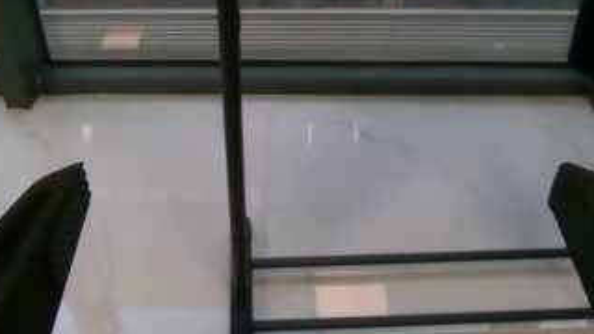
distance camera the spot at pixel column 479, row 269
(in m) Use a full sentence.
Relative to the camera, the spot at pixel column 479, row 269 sits at a depth of 1.09 m.
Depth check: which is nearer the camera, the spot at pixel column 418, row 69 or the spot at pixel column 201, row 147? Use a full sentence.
Looking at the spot at pixel column 418, row 69 and the spot at pixel column 201, row 147, what sits nearer the lens is the spot at pixel column 201, row 147.
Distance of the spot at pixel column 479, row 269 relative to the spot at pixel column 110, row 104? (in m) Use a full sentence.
A string stretched from the spot at pixel column 110, row 104 to the spot at pixel column 479, row 269 would measure 0.97 m.
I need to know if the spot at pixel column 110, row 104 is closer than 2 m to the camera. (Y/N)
Y
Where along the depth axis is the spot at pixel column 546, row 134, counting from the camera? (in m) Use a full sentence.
The spot at pixel column 546, row 134 is at a depth of 1.42 m.
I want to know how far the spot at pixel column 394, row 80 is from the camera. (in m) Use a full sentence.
The camera is separated from the spot at pixel column 394, row 80 by 1.57 m.
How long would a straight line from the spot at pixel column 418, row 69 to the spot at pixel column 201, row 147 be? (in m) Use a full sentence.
The real-world distance between the spot at pixel column 418, row 69 and the spot at pixel column 201, row 147 is approximately 0.62 m.
